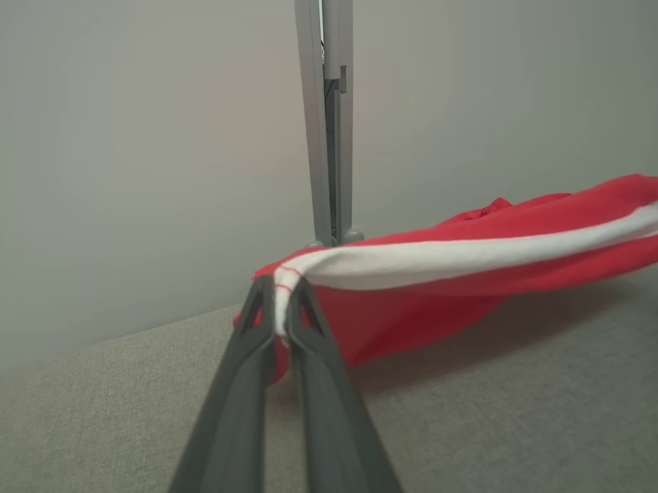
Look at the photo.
As for the spot at pixel (541, 33) and the spot at pixel (105, 116), the farther away is the spot at pixel (541, 33).
The estimated distance from the spot at pixel (54, 29) to the spot at pixel (155, 51) is 10.4 centimeters.
The camera is separated from the spot at pixel (54, 29) by 32.3 centimeters.
The distance from the camera to the spot at pixel (138, 163) minus the distance to the spot at pixel (520, 331) comes out to 17.4 centimeters.
The spot at pixel (155, 51) appears at a camera distance of 36.8 centimeters.
The distance from the camera to the spot at pixel (37, 78) is 33.6 centimeters.
The direct distance between the spot at pixel (37, 78) and the spot at pixel (138, 163) works out to 13.8 centimeters.
